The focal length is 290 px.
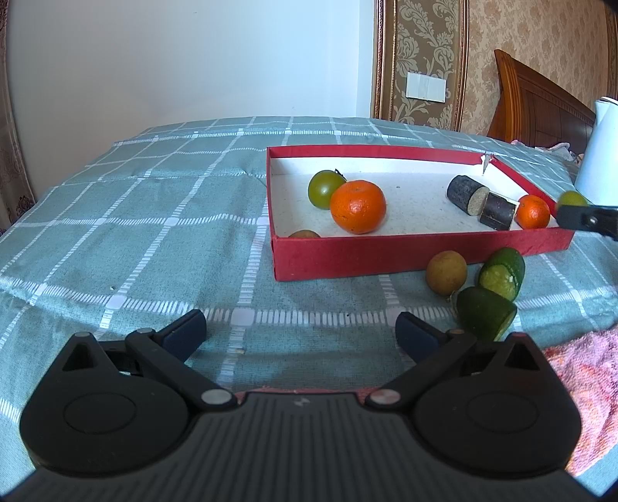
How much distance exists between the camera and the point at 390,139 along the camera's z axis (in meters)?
0.490

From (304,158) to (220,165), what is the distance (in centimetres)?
11.5

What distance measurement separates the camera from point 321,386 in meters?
0.124

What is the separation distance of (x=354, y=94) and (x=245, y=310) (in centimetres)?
90.4

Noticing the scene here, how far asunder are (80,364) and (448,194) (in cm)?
31.9

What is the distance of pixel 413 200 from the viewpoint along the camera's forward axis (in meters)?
0.278

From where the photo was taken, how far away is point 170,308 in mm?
160

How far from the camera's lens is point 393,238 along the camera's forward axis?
0.166m

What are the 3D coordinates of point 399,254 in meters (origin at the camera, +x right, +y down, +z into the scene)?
(0.062, 0.006, 0.175)

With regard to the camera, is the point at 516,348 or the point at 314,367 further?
the point at 314,367

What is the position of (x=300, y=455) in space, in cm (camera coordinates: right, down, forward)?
(0.0, 3.9, 4.3)

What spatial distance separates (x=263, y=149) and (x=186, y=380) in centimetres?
39.4

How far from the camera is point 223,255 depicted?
0.205 meters

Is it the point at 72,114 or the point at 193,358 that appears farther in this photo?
the point at 72,114

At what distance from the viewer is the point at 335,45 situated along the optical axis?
29.46 inches

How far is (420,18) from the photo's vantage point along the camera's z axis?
2.174 ft

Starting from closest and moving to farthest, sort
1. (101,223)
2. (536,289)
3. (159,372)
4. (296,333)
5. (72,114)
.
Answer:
1. (159,372)
2. (296,333)
3. (536,289)
4. (101,223)
5. (72,114)

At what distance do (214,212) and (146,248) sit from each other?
0.072 m

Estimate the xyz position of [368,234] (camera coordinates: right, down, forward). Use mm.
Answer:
(52, -9, 224)

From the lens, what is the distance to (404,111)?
33.08 inches

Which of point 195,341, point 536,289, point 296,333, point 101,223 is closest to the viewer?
point 195,341

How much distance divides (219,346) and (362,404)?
0.333ft
